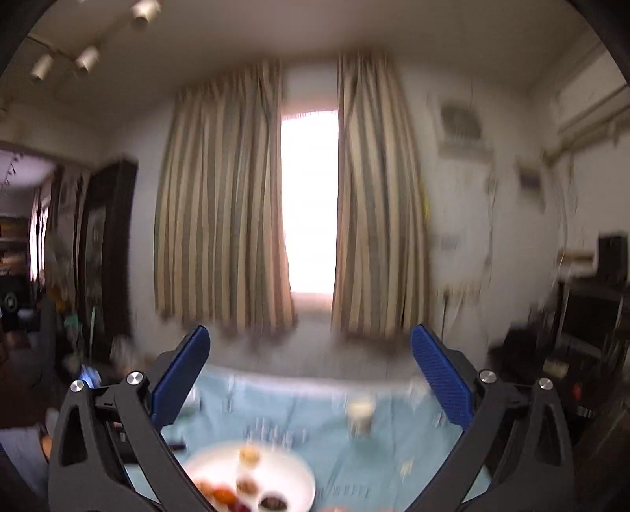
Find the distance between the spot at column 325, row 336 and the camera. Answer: Looks like 117 centimeters.
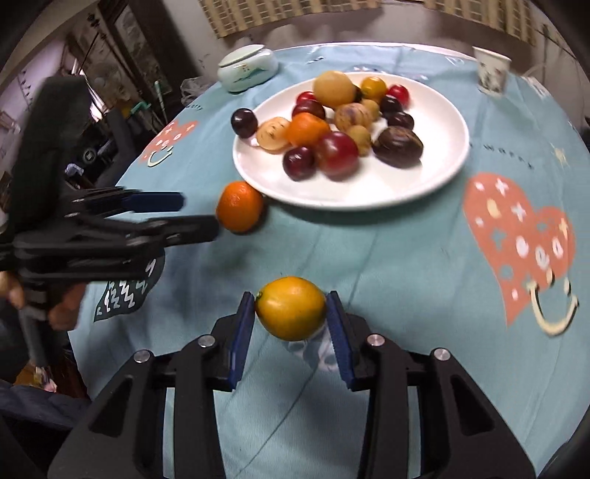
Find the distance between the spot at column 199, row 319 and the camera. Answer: Looks like 18 centimeters.
